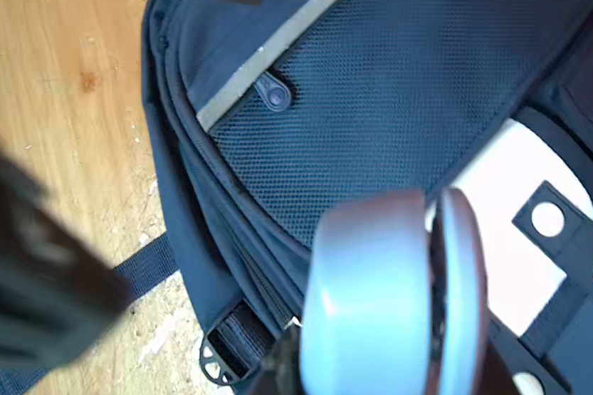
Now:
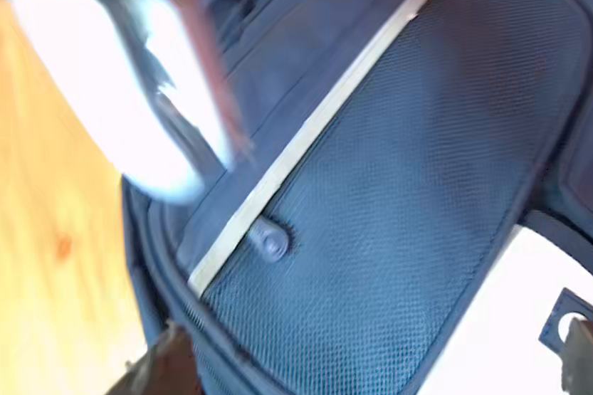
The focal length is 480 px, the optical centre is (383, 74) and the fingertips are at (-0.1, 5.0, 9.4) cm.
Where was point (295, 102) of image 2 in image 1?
out of view
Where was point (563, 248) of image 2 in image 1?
[551, 146]
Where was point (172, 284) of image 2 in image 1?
[181, 117]
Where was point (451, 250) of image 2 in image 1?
[444, 130]
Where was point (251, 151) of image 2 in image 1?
[265, 9]
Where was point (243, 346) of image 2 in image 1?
[240, 180]
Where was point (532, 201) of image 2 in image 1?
[529, 98]
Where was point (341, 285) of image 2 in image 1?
[336, 143]
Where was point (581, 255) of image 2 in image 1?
[567, 154]
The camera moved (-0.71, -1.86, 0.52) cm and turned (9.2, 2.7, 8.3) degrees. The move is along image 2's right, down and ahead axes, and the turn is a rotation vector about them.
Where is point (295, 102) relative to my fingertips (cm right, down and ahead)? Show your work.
Same point in image 1: out of view, so can't triangulate
Depth ~ 25.3 cm
Right of the camera = (x - centre x) * depth / focal length = (295 - 383) * 25.3 / 480 = -4.6 cm
Down from the camera = (y - centre y) * depth / focal length = (102 - 74) * 25.3 / 480 = 1.5 cm
Offset = (right, down, depth) - fingertips = (-4.6, 1.5, 25.3) - (-0.1, 5.0, 9.4) = (-4.5, -3.5, 15.9) cm
Between the fingers? no
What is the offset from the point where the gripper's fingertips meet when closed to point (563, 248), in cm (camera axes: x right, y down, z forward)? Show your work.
Same point in image 1: (551, 146)
Lens distortion: small, but non-square pixels can throw off triangulation
Depth ~ 22.8 cm
Right of the camera ~ 8.6 cm
Down from the camera ~ 7.8 cm
Offset = (right, down, depth) - fingertips = (8.6, 7.8, 22.8) - (-0.1, 5.0, 9.4) = (8.7, 2.8, 13.4) cm
Between the fingers? no
